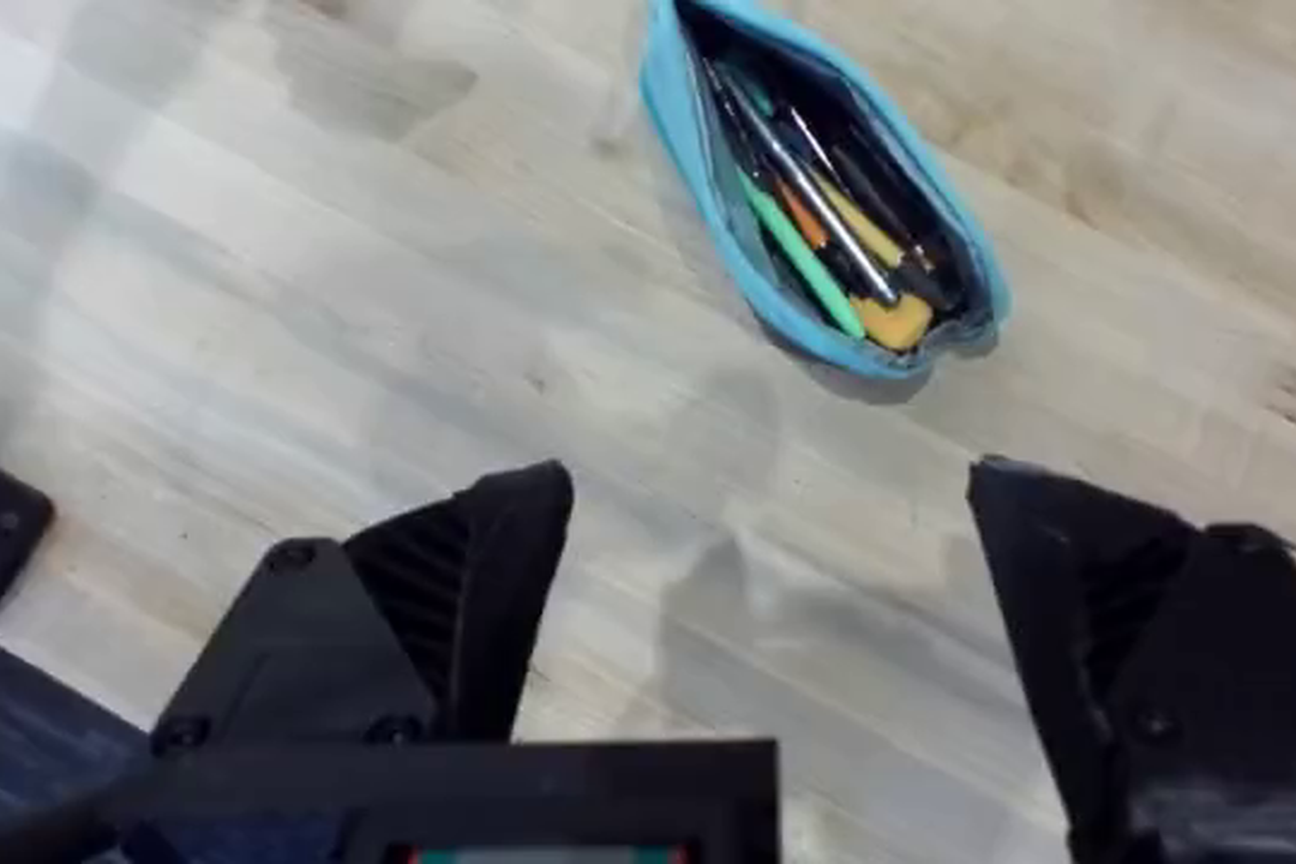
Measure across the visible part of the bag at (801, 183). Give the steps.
Actual span ≈ 9.7 cm
Opposite edges: (714, 242), (901, 117)
Span in the image = √((901 - 714)² + (242 - 117)²) = 225 px
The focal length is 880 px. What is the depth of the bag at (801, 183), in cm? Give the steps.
Distance from the camera = focal length · actual span / span in the image = 880 · 9.7 / 225 = 37.9 cm
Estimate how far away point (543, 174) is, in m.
0.47
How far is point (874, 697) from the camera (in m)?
0.43
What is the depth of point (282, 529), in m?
0.44
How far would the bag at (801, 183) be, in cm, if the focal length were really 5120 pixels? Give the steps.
Distance from the camera = focal length · actual span / span in the image = 5120 · 9.7 / 225 = 220.7 cm
